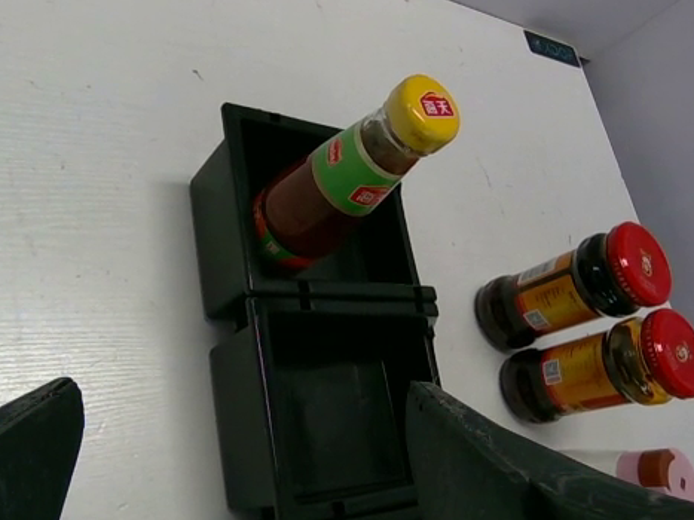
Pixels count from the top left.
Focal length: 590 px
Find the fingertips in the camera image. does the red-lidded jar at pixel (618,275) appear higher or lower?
Higher
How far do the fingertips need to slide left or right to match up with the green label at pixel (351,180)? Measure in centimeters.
Right: 4.7 centimeters
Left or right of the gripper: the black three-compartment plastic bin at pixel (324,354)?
Right
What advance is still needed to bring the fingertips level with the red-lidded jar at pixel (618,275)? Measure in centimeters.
About 20.7 centimeters
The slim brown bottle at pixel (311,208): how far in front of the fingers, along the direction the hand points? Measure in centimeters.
About 15.4 centimeters
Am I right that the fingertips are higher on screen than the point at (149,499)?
Yes
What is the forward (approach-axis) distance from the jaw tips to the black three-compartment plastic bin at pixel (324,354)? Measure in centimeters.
About 16.8 centimeters
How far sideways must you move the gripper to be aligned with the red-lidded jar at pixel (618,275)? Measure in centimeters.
Right: 25.6 centimeters
